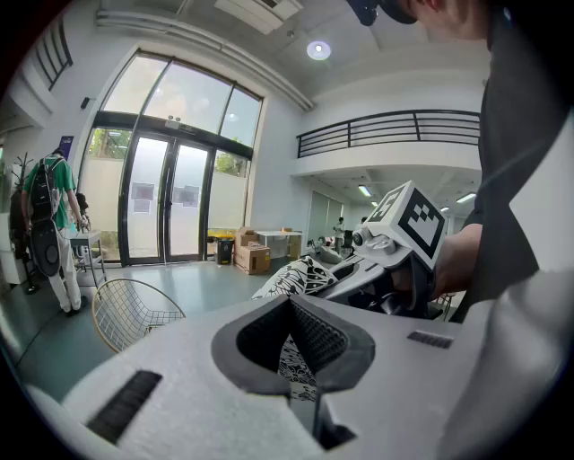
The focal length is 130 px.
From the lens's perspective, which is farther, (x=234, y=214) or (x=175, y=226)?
(x=234, y=214)

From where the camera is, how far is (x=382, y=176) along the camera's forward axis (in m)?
2.841

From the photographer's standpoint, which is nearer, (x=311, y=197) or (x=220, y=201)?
(x=220, y=201)

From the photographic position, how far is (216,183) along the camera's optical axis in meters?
2.570

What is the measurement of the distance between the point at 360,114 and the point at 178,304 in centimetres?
481.8

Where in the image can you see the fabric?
(293, 367)

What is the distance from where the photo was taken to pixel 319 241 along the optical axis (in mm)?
5202

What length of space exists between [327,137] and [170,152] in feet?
11.330

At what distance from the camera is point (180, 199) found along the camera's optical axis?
2108 millimetres

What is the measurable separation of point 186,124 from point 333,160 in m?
3.146

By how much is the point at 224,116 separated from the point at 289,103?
2.022 meters

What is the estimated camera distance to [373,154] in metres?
2.239

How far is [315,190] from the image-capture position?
4.519m

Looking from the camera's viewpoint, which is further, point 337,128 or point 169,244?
point 337,128

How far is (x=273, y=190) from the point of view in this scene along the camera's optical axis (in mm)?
3306

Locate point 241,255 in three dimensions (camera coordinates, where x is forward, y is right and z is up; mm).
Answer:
(2464, -867, -508)

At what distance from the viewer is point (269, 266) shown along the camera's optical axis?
2.887 meters

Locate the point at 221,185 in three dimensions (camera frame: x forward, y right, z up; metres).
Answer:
(2.660, -1.397, 0.917)
